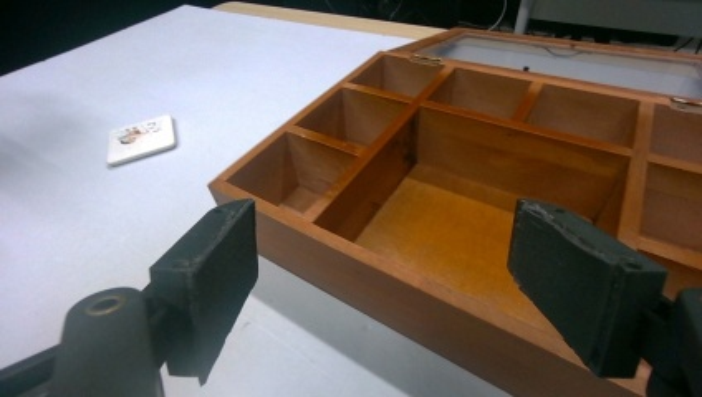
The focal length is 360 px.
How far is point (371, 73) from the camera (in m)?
0.296
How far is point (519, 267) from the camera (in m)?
0.093
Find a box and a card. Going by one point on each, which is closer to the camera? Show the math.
Box: pixel (331, 248), depth ≈ 16.2 cm
Card: pixel (141, 139), depth ≈ 32.9 cm
Comparison: 16.2 < 32.9
Closer to the camera: box
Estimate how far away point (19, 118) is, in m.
0.388
